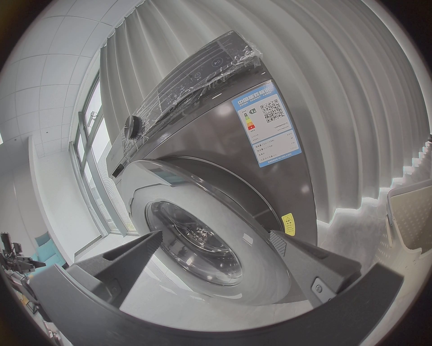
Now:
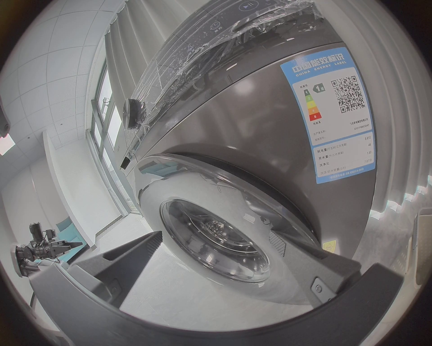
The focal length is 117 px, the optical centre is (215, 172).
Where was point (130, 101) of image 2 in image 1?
[133, 117]
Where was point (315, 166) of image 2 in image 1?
[256, 156]
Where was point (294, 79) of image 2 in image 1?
[238, 108]
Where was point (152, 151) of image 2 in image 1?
[147, 157]
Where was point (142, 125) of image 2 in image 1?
[142, 136]
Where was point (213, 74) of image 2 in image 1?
[195, 105]
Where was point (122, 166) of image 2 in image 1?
[114, 174]
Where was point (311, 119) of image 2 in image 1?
[249, 129]
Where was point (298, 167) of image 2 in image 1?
[246, 158]
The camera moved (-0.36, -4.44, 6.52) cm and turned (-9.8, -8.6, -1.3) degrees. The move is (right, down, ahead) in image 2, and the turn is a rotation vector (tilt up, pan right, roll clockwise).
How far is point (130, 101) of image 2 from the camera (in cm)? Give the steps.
In image 1: (133, 117)
Lens distortion: too large to triangulate
Depth by eye ~ 15.4 cm
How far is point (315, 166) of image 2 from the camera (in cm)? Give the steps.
In image 1: (256, 156)
Lens distortion: too large to triangulate
Depth by eye ~ 8.5 cm
